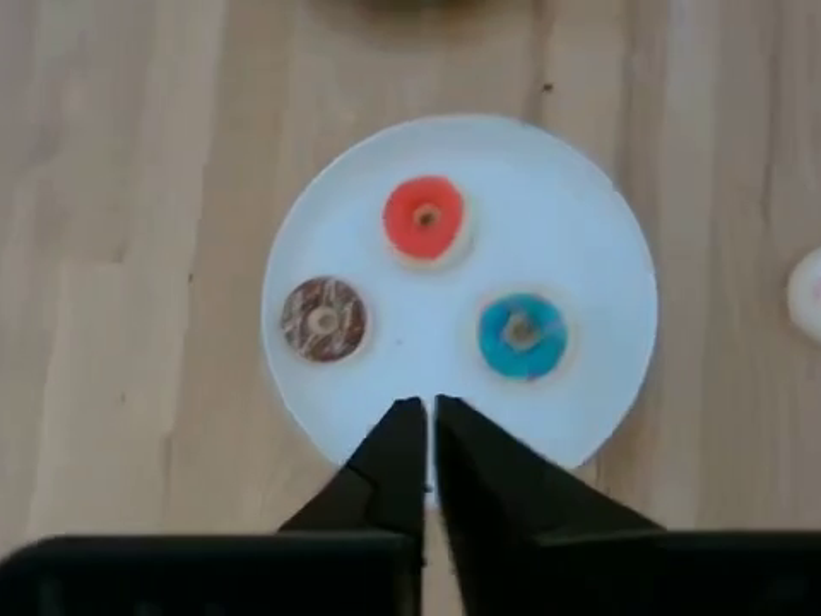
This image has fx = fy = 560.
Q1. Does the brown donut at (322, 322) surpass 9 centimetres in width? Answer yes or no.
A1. No.

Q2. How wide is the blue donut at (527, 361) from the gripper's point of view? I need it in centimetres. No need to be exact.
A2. 4 centimetres wide.

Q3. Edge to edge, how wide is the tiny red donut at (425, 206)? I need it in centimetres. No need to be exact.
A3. Something like 4 centimetres.

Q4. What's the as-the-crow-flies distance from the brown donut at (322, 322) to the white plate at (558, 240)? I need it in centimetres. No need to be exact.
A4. Around 13 centimetres, point to point.

